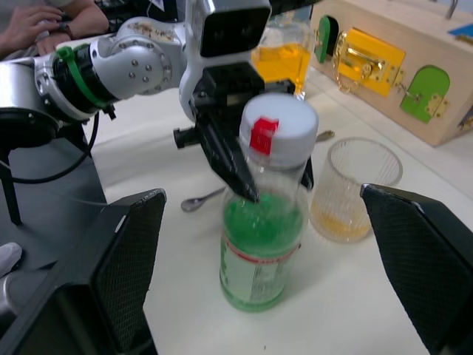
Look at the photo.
> Does the white cap at (293, 140) surpass 0.07 m in width?
No
